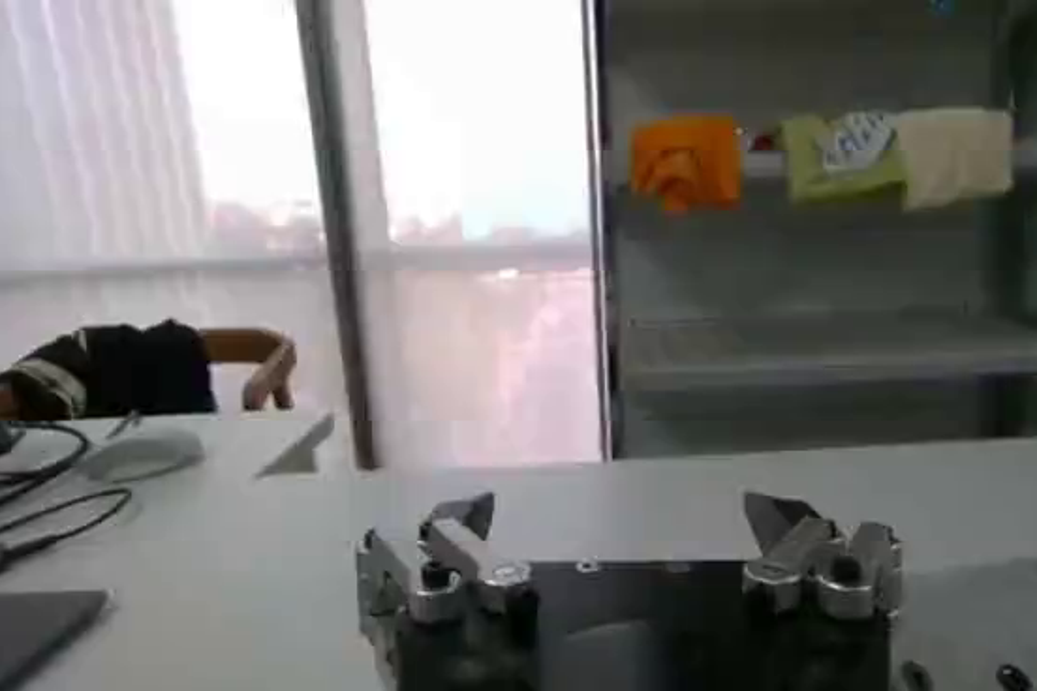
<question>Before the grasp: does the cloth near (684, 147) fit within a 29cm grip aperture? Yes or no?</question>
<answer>yes</answer>
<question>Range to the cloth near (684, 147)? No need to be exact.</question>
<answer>102cm</answer>
